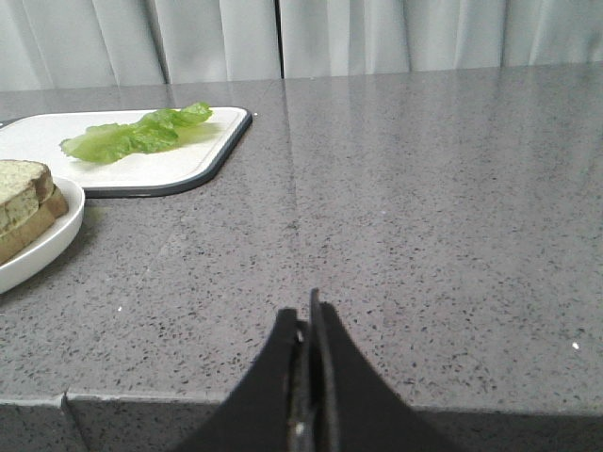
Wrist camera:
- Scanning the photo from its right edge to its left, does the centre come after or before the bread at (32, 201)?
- before
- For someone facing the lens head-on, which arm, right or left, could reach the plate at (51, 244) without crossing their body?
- right
